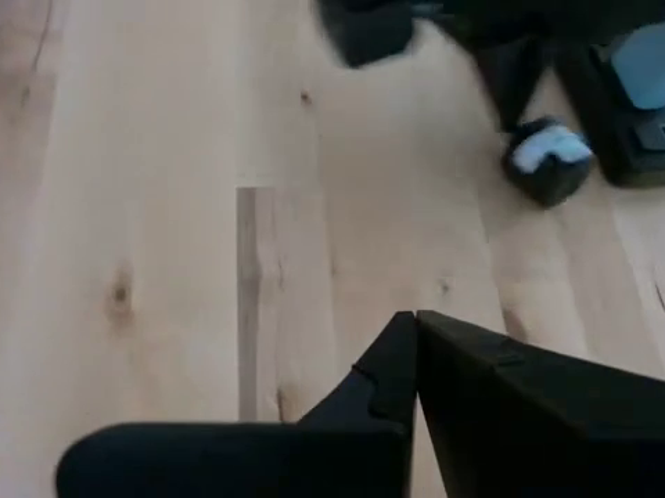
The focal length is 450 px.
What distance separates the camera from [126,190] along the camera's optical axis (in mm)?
227

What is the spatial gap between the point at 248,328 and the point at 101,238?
0.264 feet

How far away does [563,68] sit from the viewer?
288mm

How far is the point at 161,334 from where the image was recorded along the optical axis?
202 mm

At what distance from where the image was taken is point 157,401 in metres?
0.191

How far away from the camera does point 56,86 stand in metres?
0.245

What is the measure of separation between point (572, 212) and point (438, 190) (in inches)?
3.31

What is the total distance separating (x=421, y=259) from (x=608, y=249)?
11.6 centimetres

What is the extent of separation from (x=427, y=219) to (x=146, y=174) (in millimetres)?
146

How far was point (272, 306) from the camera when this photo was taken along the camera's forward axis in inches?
8.38

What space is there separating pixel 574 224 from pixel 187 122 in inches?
8.87

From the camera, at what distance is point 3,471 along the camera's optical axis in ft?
0.578

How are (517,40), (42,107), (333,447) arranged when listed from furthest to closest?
(42,107)
(517,40)
(333,447)

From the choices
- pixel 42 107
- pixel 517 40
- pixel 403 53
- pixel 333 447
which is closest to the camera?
pixel 333 447

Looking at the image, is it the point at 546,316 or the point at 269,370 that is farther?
the point at 546,316

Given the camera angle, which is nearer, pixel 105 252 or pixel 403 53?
pixel 403 53

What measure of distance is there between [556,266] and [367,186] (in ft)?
0.374

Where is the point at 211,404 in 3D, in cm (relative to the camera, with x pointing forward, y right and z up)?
(19.3, -5.1, -6.6)

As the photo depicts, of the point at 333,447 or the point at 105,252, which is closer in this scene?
the point at 333,447

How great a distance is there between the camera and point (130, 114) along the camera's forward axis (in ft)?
0.801

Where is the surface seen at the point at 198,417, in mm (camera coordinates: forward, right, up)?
(191, -55, -70)

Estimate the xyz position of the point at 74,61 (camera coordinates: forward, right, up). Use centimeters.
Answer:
(25.2, -13.9, 10.1)

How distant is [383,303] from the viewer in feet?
0.720
